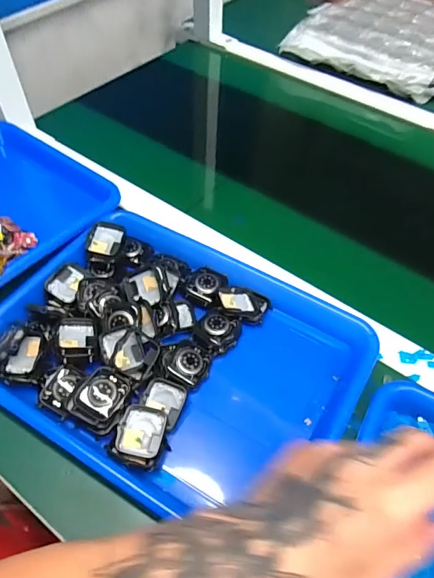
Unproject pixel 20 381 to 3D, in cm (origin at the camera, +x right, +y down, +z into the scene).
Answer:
(-17.6, 8.4, 36.0)

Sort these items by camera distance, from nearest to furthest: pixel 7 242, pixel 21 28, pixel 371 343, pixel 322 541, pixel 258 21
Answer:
pixel 322 541 → pixel 371 343 → pixel 7 242 → pixel 258 21 → pixel 21 28

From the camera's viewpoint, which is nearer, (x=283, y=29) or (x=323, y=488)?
(x=323, y=488)

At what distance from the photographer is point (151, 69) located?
78.0 centimetres

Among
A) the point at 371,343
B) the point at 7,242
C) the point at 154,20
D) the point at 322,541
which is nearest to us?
the point at 322,541

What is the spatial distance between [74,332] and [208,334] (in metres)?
0.13

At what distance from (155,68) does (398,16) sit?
44.1 cm

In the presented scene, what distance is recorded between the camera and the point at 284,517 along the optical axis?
20.2 cm

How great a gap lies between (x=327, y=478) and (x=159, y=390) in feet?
0.63

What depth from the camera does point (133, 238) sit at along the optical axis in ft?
1.55

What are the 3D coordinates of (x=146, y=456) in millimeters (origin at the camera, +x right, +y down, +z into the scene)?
(-58, 139, 324)

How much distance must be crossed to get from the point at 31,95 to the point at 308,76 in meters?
0.85

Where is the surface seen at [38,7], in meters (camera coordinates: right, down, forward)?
(-0.459, -0.710, 1.144)

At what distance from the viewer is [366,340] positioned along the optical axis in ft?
1.28

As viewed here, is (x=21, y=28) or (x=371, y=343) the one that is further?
(x=21, y=28)

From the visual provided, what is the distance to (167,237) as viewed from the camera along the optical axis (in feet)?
1.58

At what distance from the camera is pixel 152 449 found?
32.8 cm

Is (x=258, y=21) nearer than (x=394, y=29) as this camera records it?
No

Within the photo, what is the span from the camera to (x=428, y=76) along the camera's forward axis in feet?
2.27

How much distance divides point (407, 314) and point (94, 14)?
4.269ft

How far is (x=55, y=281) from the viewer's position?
42.7cm

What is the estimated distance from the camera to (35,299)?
0.41 m

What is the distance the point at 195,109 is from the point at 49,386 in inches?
28.34
